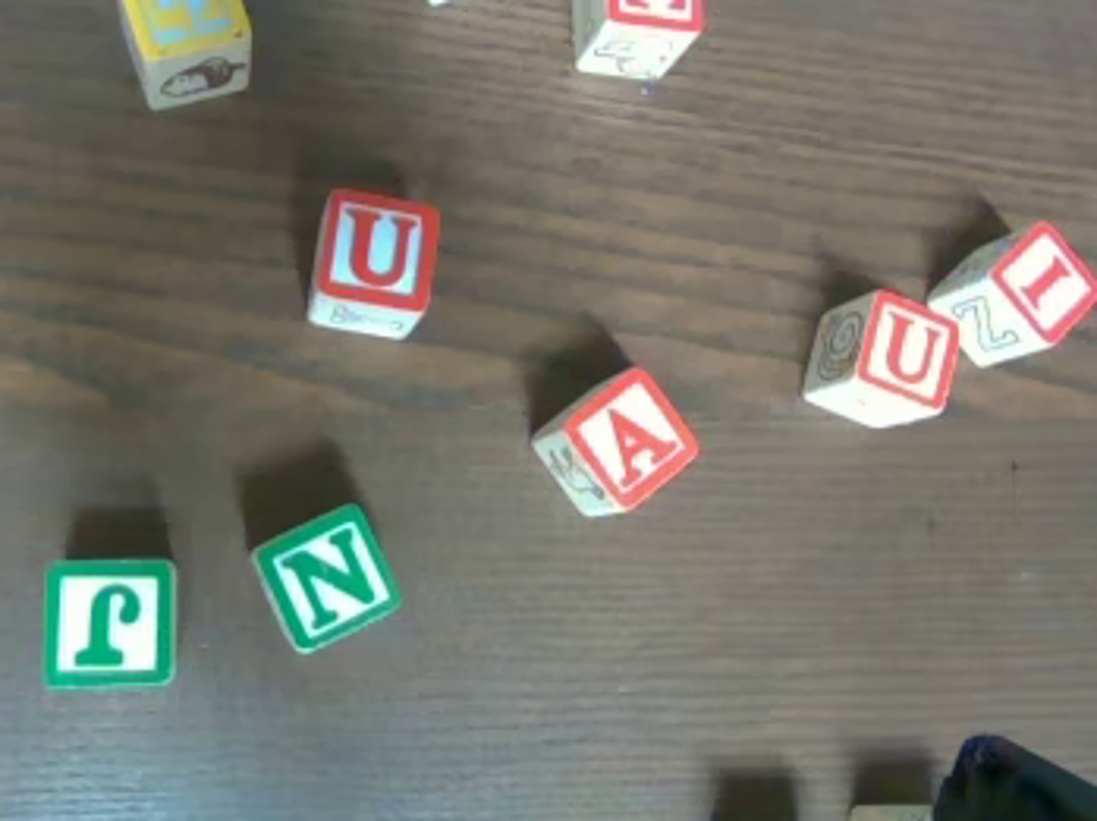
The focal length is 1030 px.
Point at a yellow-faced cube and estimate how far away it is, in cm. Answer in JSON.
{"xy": [183, 20], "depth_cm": 27.0}
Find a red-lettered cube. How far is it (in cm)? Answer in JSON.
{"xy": [617, 445], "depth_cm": 27.7}
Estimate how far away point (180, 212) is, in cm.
29.4
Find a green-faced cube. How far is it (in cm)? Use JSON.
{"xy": [108, 592], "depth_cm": 24.6}
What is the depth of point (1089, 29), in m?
0.370
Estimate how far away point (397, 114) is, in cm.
31.1
